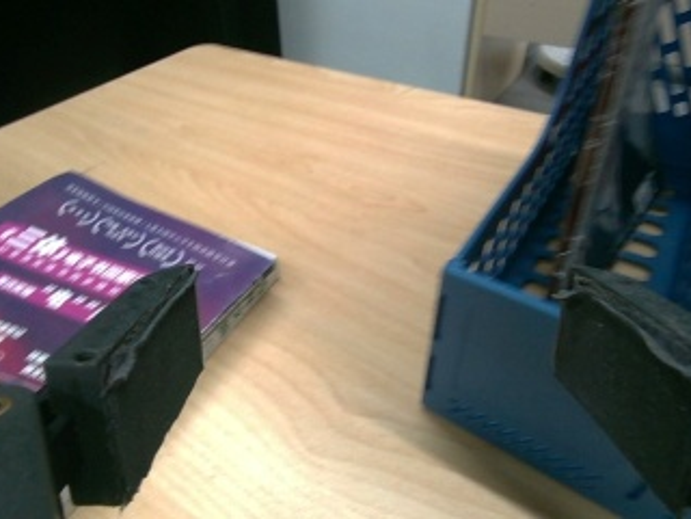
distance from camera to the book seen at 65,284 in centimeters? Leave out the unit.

25.2

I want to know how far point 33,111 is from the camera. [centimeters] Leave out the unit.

135.5

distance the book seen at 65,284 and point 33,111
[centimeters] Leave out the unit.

141.7

